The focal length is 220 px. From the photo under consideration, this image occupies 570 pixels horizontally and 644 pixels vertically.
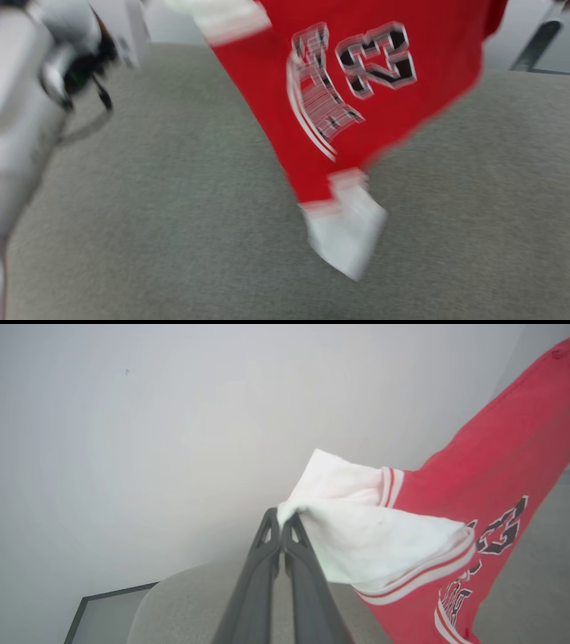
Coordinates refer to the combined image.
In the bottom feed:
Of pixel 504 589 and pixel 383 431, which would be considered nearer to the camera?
pixel 504 589

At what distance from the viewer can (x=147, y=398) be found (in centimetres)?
34.7

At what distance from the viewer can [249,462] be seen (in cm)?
44.7

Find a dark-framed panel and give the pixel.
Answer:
(102, 613)

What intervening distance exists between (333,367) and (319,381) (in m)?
0.033

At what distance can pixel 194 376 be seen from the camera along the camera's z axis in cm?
34.2

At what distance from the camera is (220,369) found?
343mm

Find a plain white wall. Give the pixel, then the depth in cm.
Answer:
[178, 413], 36.8 cm

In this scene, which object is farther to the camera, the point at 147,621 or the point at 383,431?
the point at 383,431

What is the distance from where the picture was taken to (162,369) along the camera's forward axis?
0.330m

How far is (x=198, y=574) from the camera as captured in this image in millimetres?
409

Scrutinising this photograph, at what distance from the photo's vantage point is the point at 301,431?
1.407 ft

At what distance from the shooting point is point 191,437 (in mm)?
395

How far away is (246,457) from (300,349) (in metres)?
0.219

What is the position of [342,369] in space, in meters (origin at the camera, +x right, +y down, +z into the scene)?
(0.100, -0.191, 0.377)

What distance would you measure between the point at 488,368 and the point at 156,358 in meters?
0.623

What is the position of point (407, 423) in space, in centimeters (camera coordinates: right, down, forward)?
(26.4, -11.8, 46.3)

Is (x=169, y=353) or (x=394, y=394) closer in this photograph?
(x=169, y=353)

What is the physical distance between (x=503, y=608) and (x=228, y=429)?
1.750ft
